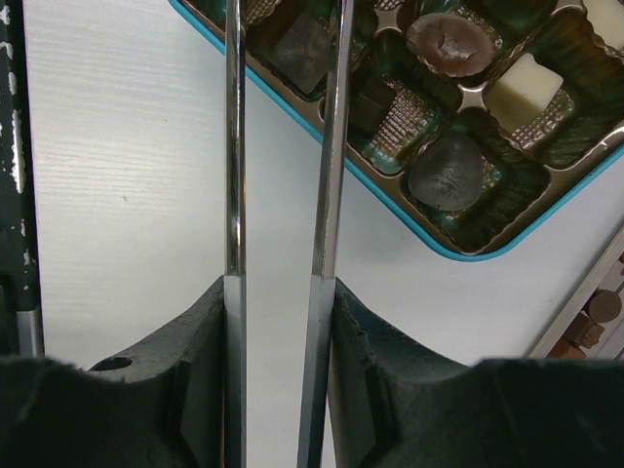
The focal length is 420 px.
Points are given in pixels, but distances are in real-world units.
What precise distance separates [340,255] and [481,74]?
0.500 ft

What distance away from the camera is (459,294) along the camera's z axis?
0.319m

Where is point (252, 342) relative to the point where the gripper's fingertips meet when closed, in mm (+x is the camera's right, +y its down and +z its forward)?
(-31, 60, 147)

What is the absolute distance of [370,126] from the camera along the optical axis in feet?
0.584

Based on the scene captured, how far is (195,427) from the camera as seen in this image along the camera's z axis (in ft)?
0.263

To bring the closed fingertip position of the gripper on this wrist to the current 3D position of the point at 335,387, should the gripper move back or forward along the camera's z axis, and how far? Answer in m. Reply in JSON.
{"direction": "back", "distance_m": 0.030}

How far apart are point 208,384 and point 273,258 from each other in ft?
0.618

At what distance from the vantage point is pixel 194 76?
0.785ft

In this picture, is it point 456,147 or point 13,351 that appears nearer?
point 456,147

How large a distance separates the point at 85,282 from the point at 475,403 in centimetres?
27.2

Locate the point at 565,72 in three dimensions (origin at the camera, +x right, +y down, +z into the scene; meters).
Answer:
(0.097, -0.062, 0.167)

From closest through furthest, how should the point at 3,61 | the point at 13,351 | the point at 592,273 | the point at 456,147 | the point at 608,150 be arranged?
the point at 608,150
the point at 456,147
the point at 3,61
the point at 13,351
the point at 592,273

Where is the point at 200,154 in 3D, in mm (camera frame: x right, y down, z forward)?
(-68, -48, 252)

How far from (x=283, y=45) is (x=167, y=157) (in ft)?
0.355

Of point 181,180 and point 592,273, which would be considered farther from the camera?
point 592,273

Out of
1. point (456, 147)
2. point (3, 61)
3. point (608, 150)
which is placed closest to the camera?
point (608, 150)

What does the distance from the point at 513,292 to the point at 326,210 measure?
0.266 m

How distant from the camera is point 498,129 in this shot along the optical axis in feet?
0.549

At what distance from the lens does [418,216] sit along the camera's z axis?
0.532 ft

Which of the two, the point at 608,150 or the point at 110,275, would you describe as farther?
the point at 110,275

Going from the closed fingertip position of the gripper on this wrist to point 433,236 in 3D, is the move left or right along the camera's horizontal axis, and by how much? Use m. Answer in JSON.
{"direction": "right", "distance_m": 0.057}

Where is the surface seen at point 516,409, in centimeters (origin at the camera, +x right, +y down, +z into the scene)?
(1.7, 1.5, 3.6)

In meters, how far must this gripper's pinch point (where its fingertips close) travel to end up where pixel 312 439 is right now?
0.055

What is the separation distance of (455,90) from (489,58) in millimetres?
17

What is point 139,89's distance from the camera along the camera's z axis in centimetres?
23.5

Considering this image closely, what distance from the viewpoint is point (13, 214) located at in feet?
0.783

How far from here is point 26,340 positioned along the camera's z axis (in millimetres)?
263
